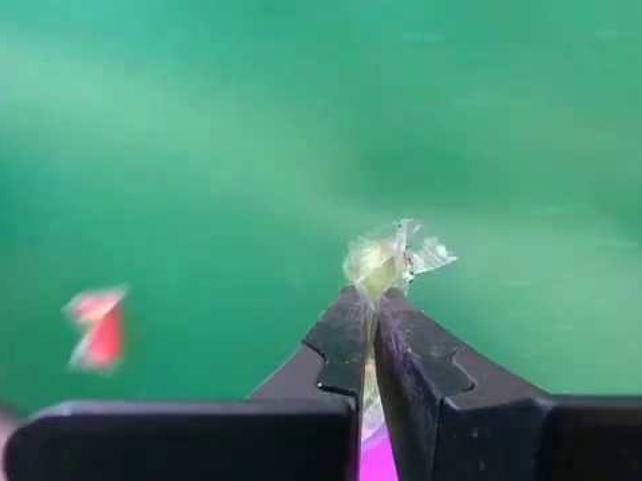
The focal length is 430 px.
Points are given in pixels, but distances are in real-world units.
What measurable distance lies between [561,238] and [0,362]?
1.574 ft

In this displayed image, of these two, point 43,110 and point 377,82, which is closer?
point 377,82

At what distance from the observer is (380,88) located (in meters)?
0.28

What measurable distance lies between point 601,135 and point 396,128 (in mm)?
124

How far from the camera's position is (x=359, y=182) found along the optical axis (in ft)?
0.97

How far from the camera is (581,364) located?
286mm

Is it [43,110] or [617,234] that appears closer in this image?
[617,234]

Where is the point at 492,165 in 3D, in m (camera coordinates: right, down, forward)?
(0.110, -0.048, 0.274)

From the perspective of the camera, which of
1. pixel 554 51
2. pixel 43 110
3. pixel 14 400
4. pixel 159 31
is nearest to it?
pixel 554 51

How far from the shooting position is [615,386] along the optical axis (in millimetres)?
284

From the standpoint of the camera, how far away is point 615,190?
261 mm

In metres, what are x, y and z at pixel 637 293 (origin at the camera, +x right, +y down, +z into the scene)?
(0.203, 0.034, 0.269)

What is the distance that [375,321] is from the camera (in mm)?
91

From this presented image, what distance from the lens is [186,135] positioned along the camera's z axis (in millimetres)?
318

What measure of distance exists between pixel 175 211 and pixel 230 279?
0.07m

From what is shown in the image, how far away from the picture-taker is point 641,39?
0.24 m

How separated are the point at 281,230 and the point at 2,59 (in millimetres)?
257

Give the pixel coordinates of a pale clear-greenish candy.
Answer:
[385, 257]
